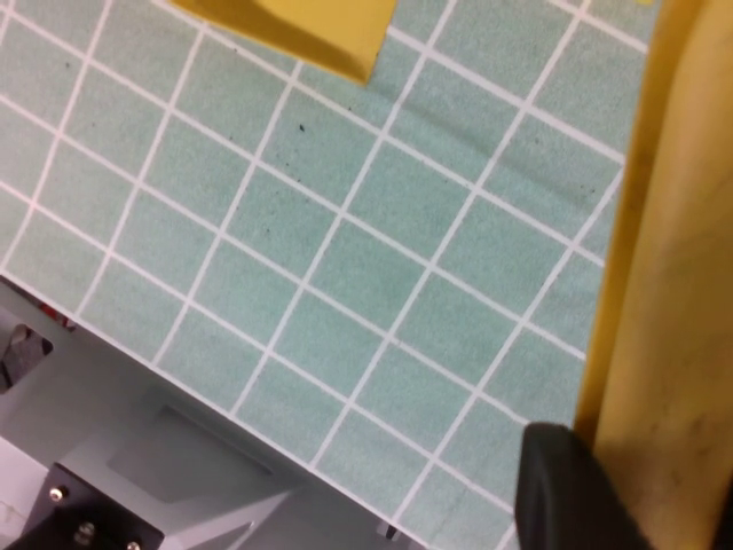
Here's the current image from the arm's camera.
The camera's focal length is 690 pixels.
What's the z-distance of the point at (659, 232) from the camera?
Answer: 9.3cm from the camera.
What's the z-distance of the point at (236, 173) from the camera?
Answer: 32.9cm from the camera.
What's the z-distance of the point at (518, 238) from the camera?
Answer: 30.4cm from the camera.
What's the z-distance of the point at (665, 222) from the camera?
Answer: 9.2cm from the camera.
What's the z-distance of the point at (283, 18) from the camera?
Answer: 30.6cm from the camera.
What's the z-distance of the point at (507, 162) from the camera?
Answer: 29.9cm from the camera.
